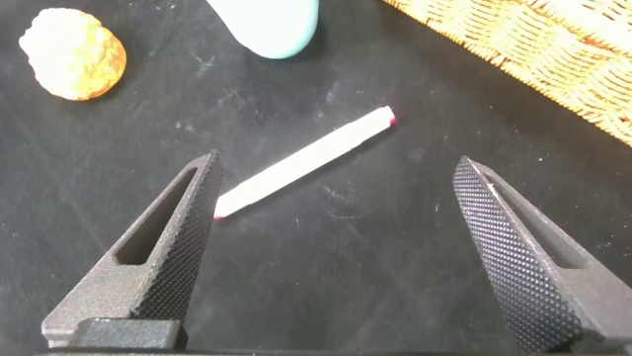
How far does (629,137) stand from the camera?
19.5 cm

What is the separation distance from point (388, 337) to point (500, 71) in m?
0.201

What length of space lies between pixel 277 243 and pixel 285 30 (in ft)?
0.520

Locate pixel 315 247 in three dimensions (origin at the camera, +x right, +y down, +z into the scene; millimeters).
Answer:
(1, 48, 235)

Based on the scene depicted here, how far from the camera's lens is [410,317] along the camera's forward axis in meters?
0.211

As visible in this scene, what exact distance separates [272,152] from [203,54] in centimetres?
12.0

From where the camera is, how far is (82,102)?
31.7cm

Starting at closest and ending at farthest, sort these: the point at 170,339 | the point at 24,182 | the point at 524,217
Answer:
1. the point at 170,339
2. the point at 524,217
3. the point at 24,182

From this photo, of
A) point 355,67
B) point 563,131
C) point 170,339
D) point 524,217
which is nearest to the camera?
point 170,339

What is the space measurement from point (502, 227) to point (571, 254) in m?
0.017

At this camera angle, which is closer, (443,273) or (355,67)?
(443,273)

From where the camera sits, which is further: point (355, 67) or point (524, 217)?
point (355, 67)

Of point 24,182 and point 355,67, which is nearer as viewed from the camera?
point 355,67

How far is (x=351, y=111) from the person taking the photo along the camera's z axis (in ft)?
0.817

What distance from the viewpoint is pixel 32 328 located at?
276 mm

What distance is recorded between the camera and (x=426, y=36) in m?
0.246

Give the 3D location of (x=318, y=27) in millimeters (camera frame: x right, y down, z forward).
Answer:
(4, -130, 270)

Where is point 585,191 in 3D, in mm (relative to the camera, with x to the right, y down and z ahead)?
(172, 6, 201)

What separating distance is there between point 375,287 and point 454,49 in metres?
0.183

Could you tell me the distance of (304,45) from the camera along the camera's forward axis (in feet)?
0.866

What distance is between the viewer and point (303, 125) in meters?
0.256

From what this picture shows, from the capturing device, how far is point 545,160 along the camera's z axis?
0.210m

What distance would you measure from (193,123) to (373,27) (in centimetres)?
17.2
